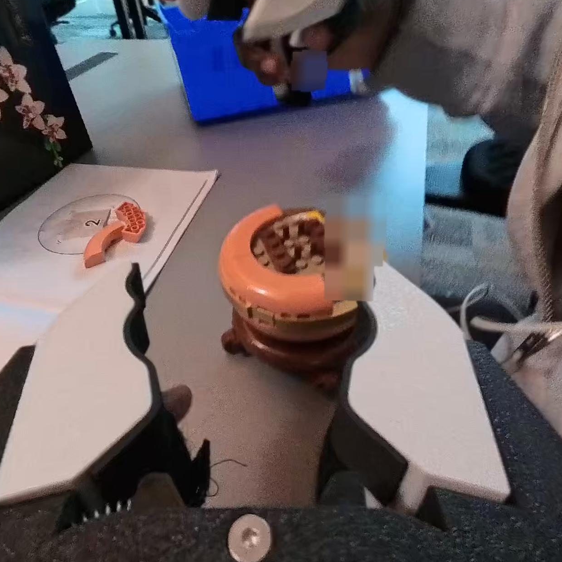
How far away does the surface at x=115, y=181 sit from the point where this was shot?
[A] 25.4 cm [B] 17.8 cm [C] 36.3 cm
C
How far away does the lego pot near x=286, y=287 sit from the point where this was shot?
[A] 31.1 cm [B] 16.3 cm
B
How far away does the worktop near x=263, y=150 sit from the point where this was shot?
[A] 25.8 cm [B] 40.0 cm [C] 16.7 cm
B
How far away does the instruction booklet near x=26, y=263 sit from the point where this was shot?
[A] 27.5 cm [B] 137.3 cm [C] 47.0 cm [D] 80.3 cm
A
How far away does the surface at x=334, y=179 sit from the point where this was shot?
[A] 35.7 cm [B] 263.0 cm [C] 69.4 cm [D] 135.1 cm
A
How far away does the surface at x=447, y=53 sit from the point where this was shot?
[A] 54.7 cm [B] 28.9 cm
B
